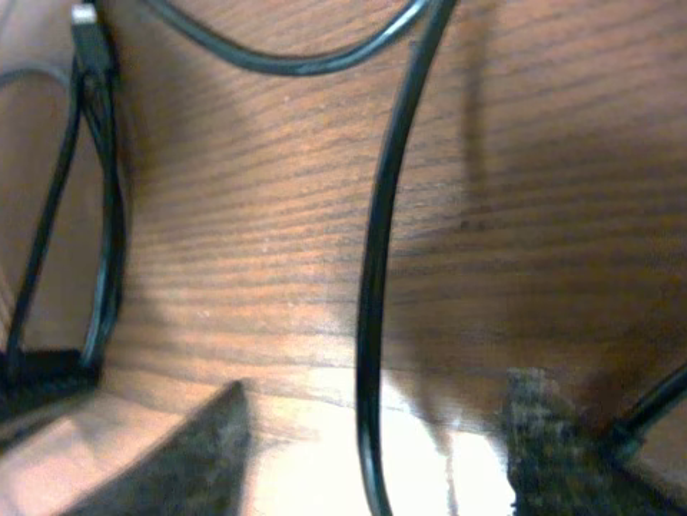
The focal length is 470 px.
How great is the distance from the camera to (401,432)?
0.389 feet

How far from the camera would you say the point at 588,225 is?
3.71 inches

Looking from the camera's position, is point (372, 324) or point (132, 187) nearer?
point (372, 324)

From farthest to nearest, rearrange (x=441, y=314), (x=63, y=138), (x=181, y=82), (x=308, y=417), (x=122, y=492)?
(x=63, y=138)
(x=181, y=82)
(x=308, y=417)
(x=441, y=314)
(x=122, y=492)

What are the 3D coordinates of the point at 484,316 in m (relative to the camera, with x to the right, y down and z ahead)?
(0.033, 0.013, 0.106)

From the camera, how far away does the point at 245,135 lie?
14.2 cm

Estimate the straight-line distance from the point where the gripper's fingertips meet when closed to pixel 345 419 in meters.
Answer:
0.03

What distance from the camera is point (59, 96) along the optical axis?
0.19 meters

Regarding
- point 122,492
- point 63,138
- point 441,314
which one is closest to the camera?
point 122,492

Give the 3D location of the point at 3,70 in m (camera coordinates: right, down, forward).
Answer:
(-0.154, -0.085, 0.215)

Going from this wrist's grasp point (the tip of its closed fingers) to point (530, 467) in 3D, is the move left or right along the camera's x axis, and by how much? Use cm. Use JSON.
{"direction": "right", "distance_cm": 2.6}

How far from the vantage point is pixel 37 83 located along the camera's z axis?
0.20 meters

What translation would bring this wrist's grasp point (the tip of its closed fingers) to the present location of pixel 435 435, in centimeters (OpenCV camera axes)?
(1.9, 0.9, 1.9)

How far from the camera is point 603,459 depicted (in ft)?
0.31

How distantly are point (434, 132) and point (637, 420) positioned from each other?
76 mm

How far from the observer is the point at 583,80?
0.307 feet

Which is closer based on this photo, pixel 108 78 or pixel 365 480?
pixel 365 480

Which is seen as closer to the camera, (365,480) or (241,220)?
(365,480)

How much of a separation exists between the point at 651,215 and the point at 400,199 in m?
0.06

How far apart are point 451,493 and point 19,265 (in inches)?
8.22

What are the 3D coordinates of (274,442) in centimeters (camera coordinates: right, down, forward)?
(-2.1, 5.5, 14.1)

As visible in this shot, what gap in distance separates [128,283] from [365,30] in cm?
12.2

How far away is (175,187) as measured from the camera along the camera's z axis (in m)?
0.16

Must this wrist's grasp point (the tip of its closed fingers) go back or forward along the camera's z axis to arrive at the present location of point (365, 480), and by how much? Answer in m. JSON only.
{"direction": "forward", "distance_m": 0.028}

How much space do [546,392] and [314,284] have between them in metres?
0.07

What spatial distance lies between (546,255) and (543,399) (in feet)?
0.10

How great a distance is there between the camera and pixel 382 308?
0.12m
